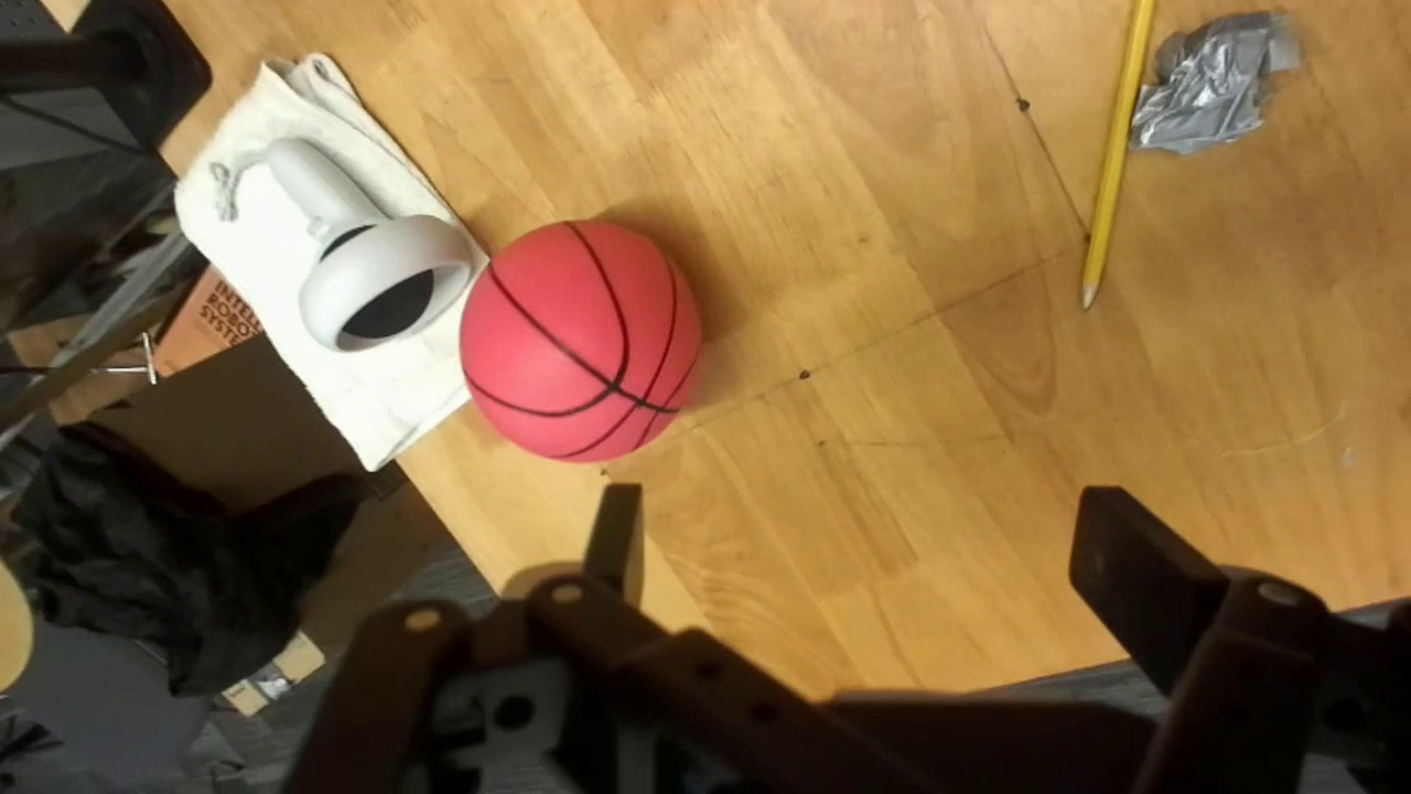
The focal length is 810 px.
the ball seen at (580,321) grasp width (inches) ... 4
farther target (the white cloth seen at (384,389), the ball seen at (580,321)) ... white cloth
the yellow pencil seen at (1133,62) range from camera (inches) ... 13
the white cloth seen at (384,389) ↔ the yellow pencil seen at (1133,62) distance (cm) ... 46
